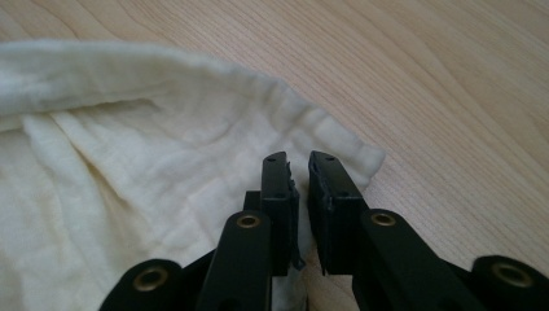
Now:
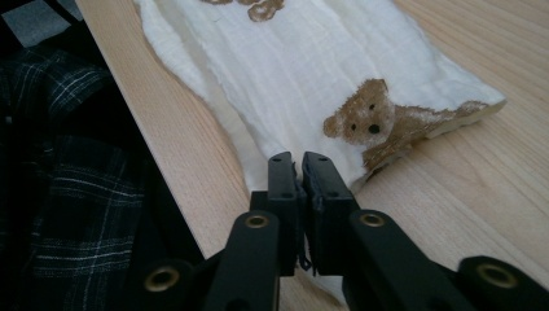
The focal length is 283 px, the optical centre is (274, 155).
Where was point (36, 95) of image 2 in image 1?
out of view
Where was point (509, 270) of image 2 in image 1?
on the gripper
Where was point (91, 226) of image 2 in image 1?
out of view
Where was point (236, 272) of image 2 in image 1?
on the gripper
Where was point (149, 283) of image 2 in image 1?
on the gripper
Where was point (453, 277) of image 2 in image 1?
on the gripper
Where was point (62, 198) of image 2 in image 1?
out of view
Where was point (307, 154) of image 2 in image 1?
on the gripper
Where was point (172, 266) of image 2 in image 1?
on the gripper
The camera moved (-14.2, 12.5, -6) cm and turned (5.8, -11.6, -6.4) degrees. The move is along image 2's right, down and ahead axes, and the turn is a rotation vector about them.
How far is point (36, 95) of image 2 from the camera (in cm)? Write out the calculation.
Same point in image 1: out of view, so can't triangulate
Estimated depth ≈ 22.8 cm
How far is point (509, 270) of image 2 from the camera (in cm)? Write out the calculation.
Same point in image 1: it moves with the camera, so can't triangulate
Estimated depth ≈ 5.3 cm
